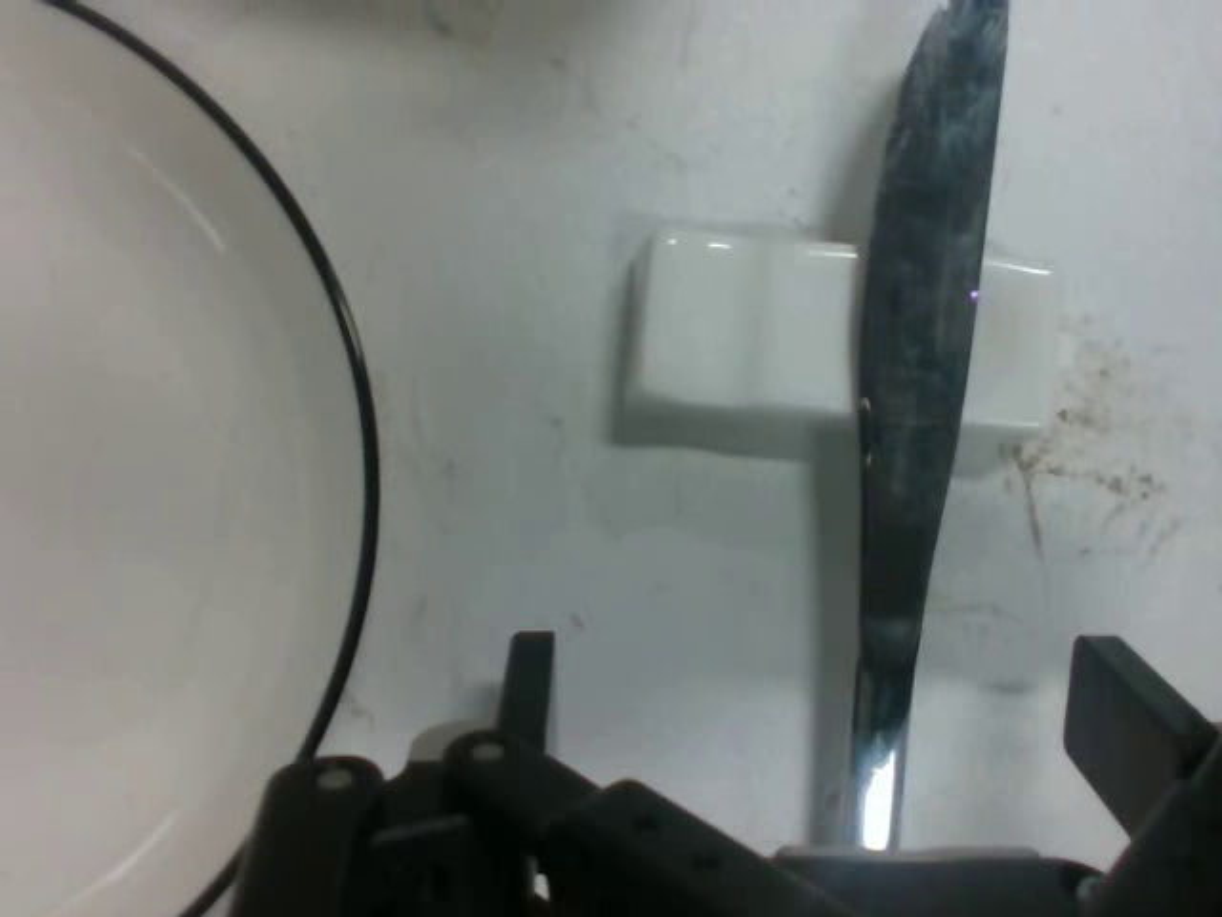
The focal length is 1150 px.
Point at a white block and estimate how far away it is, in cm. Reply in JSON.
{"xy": [745, 352], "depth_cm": 19.3}
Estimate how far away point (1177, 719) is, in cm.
14.1
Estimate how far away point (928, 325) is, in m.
0.189
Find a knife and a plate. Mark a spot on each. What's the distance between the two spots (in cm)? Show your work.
Knife: pixel (930, 209), depth ≈ 18.8 cm
Plate: pixel (188, 444), depth ≈ 20.4 cm
Difference in the image plane ≈ 13.1 cm
Depth difference = 20.4 - 18.8 = 1.6 cm
Distance = sqrt(difference in the image plane^2 + depth difference^2) = sqrt(13.1^2 + 1.6^2) = 13.2 cm
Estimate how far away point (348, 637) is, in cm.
18.7
